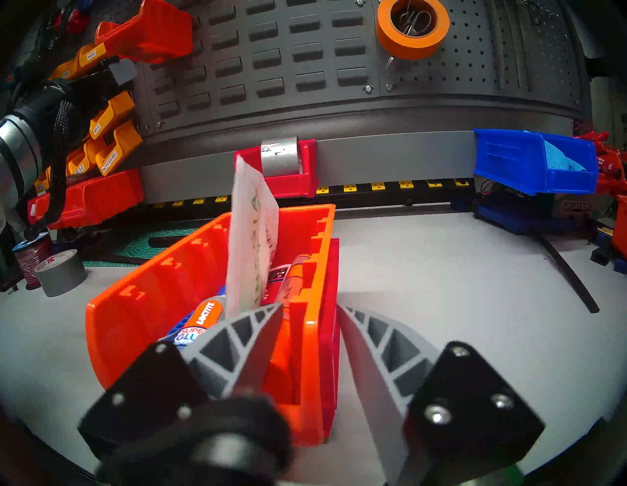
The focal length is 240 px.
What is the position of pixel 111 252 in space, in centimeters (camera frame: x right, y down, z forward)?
(-42.6, 2.5, 46.1)

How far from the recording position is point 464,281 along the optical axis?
0.841ft

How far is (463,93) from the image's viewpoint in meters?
0.374

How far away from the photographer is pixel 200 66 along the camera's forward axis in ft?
1.314

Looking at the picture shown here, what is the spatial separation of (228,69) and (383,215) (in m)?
0.411

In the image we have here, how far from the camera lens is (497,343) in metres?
0.173

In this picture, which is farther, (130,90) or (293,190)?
(130,90)

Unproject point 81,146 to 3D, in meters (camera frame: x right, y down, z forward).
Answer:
(-0.540, -0.224, 0.457)

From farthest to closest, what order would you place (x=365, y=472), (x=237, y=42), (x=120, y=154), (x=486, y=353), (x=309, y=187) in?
(x=120, y=154) > (x=237, y=42) > (x=309, y=187) > (x=486, y=353) > (x=365, y=472)

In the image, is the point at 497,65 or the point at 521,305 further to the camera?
the point at 497,65

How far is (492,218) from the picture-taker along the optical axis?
14.88 inches

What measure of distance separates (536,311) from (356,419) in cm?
20.4

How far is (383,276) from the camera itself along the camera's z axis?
289 mm

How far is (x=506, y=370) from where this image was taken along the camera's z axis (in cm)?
14.9

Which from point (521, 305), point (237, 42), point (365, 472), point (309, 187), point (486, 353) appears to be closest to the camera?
point (365, 472)

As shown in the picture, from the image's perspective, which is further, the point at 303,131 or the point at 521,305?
the point at 303,131

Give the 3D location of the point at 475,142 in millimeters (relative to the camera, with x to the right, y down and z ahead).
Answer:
(287, -170, 373)

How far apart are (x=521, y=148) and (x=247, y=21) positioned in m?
0.481

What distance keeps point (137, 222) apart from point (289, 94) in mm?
555

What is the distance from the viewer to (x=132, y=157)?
1.642 ft

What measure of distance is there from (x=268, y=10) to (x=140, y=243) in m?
0.529

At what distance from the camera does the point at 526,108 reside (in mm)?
359

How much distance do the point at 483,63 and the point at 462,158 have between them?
0.182 metres
